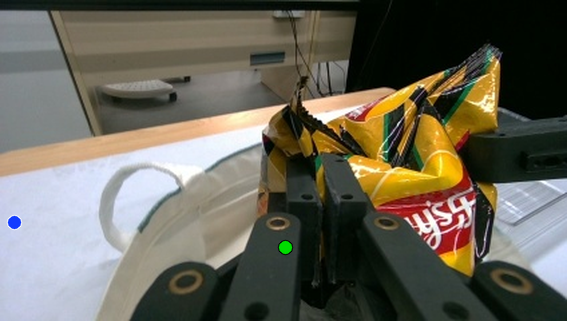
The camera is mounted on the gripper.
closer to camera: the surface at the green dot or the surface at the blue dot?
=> the surface at the green dot
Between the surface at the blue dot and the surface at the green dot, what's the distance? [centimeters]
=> around 36.4 centimeters
